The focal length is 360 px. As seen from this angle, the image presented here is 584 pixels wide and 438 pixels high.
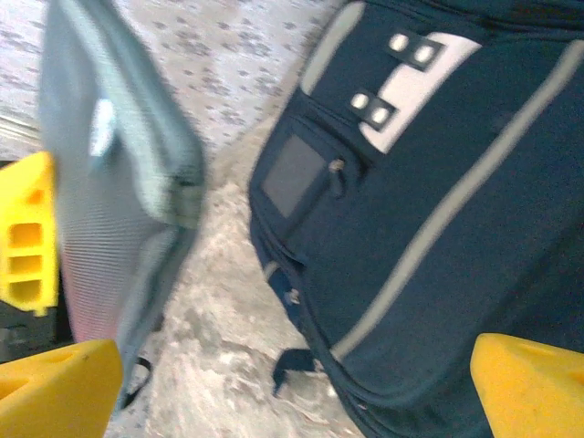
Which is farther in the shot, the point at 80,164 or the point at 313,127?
the point at 313,127

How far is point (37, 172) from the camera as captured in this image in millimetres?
141

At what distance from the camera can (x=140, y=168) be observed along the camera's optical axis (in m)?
0.071

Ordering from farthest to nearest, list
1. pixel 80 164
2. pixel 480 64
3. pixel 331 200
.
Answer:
1. pixel 331 200
2. pixel 480 64
3. pixel 80 164

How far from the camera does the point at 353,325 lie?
9.30 inches

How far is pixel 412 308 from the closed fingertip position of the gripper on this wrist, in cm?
12.5

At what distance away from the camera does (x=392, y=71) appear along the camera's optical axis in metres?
0.320

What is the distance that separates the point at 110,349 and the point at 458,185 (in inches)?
7.51

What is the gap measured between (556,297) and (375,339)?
0.099 metres

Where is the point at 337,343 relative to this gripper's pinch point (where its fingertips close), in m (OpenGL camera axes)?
(0.028, -0.049, -0.148)

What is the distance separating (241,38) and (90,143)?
1.446 feet

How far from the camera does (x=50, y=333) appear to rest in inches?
6.13

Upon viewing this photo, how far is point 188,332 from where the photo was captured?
0.647m

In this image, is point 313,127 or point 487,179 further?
point 313,127

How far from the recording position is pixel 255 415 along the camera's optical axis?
0.433m

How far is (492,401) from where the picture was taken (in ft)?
0.283

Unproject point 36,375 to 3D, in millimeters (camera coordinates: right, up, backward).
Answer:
(-52, -32, -71)

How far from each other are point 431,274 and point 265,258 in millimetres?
247

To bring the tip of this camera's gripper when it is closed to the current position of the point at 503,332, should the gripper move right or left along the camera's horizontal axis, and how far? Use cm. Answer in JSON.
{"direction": "right", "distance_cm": 9.3}

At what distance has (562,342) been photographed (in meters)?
0.145

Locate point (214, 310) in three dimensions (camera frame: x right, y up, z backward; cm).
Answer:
(-13.0, -15.2, -58.7)

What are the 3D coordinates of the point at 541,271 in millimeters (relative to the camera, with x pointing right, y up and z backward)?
(107, -23, -153)

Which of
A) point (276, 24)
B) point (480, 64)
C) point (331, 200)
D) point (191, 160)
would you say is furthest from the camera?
point (276, 24)

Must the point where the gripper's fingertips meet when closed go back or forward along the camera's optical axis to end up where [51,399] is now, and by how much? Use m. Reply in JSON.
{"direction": "back", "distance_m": 0.025}

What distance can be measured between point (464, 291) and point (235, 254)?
0.443 metres

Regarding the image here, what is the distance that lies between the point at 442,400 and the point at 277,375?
10.30 inches
